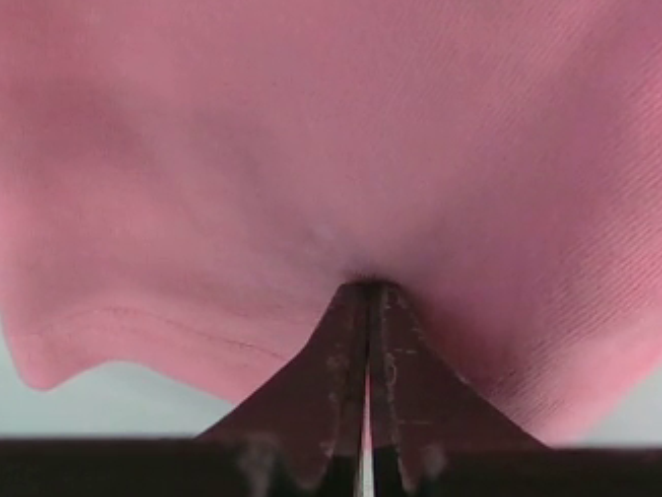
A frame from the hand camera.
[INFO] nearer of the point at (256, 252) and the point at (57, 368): The point at (256, 252)
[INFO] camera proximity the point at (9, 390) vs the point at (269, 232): The point at (269, 232)
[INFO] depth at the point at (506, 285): 12.3 cm
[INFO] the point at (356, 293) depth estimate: 13.7 cm
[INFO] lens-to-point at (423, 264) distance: 13.3 cm
